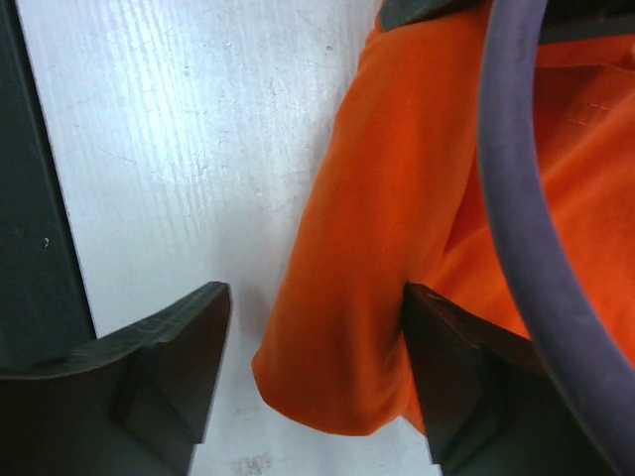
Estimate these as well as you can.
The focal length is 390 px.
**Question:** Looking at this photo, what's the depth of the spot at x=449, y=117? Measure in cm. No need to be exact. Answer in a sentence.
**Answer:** The spot at x=449, y=117 is at a depth of 12cm.

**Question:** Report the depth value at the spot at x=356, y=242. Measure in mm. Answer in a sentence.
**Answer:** The distance from the camera to the spot at x=356, y=242 is 118mm.

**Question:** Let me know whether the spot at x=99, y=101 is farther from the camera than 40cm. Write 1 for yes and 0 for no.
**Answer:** 0

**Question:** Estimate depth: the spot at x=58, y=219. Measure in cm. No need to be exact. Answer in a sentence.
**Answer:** In camera coordinates, the spot at x=58, y=219 has a depth of 16cm.

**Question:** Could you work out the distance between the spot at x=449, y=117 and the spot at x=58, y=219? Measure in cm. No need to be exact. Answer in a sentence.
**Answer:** distance from the spot at x=449, y=117 to the spot at x=58, y=219 is roughly 16cm

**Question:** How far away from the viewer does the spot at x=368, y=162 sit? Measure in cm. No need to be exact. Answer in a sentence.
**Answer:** The spot at x=368, y=162 lies at roughly 12cm from the camera.

